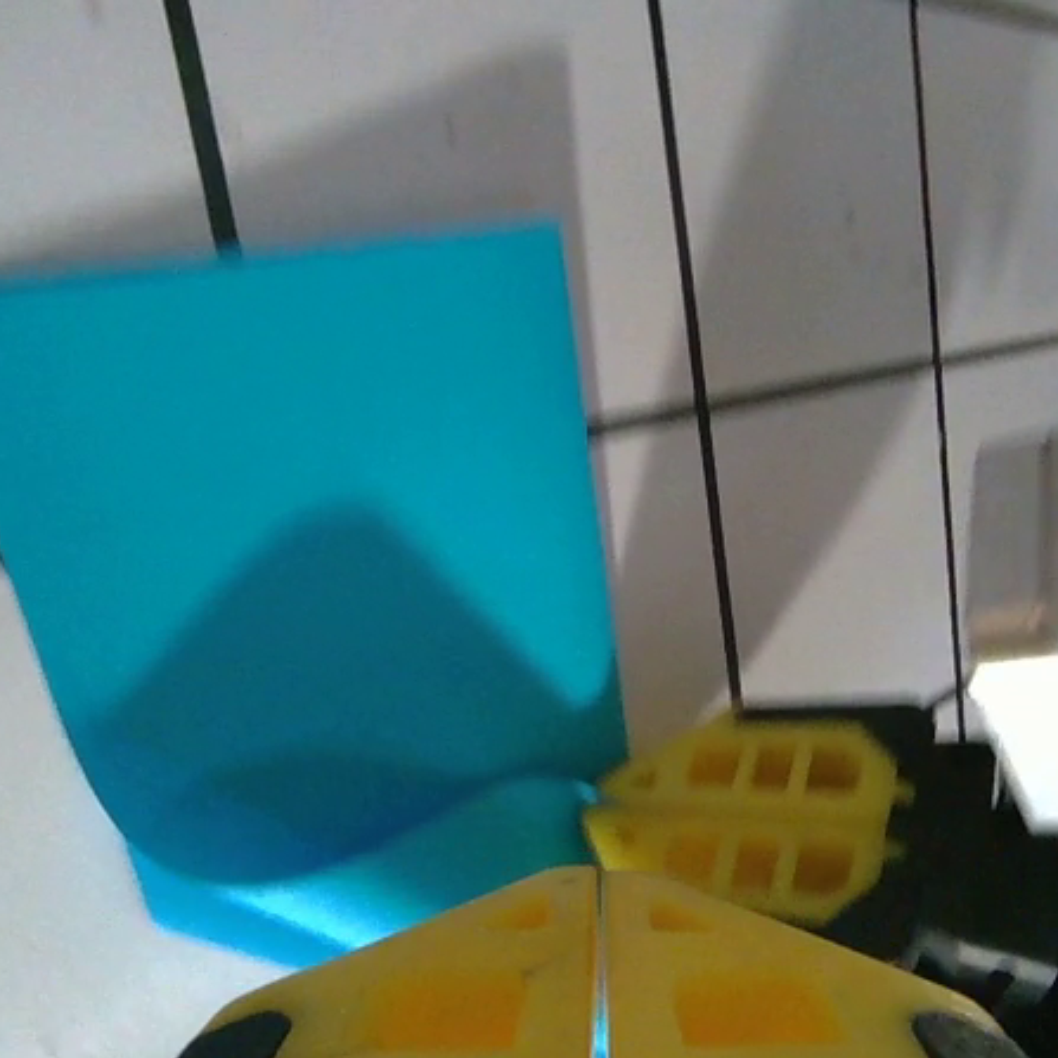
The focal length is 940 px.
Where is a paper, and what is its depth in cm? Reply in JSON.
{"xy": [282, 524], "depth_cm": 15.1}
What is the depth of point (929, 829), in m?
0.156
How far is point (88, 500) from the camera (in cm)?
13.3
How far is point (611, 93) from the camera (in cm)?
18.8
